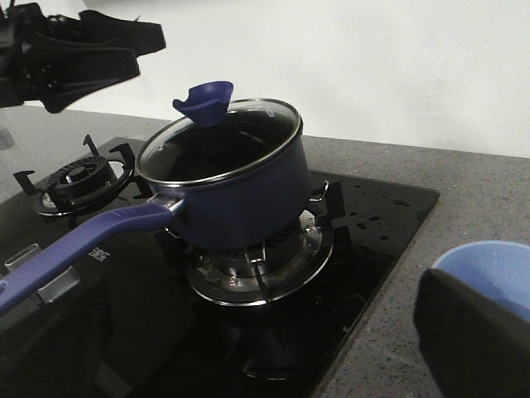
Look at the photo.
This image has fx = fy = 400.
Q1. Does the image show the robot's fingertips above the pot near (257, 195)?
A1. No

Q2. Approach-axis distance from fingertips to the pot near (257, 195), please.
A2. 230 mm

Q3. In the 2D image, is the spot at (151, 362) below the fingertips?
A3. Yes

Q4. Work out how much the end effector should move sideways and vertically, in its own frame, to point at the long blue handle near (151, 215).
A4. Left by 92 mm and down by 64 mm

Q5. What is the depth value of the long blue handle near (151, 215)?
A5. 330 mm

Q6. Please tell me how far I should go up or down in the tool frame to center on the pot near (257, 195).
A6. Down by 57 mm

